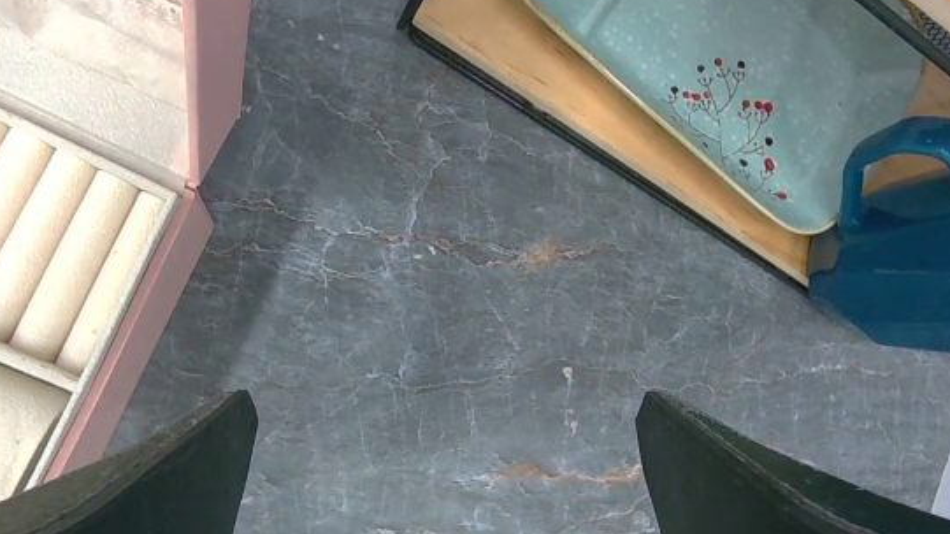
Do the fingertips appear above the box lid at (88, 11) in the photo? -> no
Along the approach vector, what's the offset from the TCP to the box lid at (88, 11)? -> 8.5 centimeters
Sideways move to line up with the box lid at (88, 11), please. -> 8.8 centimeters to the left
